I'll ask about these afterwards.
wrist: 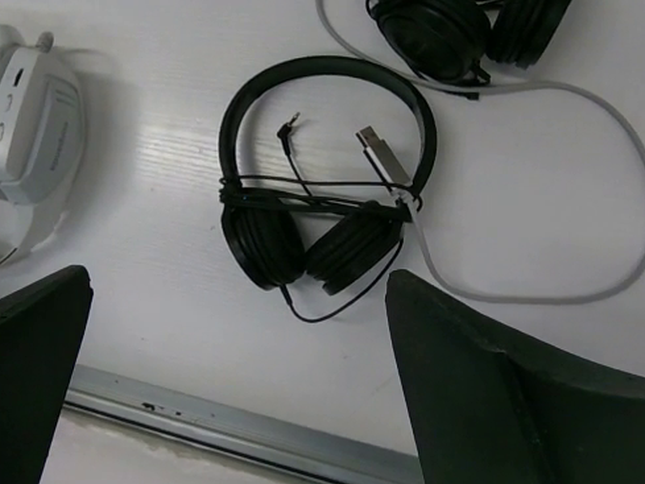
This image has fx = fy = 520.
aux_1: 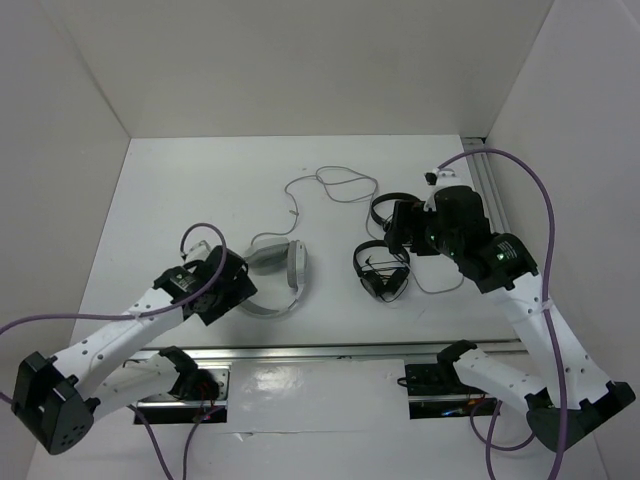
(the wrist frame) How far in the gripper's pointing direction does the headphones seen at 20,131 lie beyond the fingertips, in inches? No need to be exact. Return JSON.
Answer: {"result_in": 7}
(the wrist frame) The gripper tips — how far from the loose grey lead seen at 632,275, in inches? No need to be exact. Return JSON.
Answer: {"result_in": 13}
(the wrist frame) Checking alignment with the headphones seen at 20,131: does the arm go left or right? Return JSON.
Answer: {"result": "left"}
